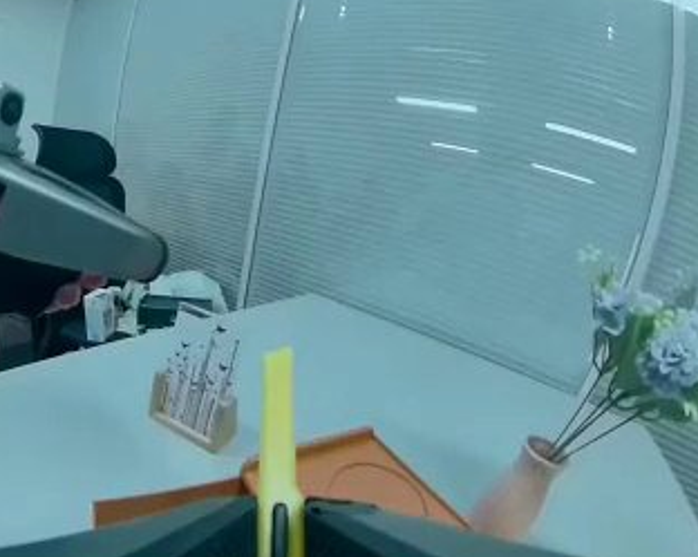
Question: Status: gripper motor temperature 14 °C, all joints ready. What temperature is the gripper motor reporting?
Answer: The gripper motor is reporting 14 °C.

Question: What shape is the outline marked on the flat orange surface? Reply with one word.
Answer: Circle

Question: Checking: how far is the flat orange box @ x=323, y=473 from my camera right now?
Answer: Approximately 24.9 cm

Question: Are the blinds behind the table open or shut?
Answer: The blinds look shut.

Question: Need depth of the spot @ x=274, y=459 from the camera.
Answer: Approximately 11.0 cm

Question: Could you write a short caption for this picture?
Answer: A robot gripper's view of a white table in an office, with flowers in a vase and a small wooden holder.

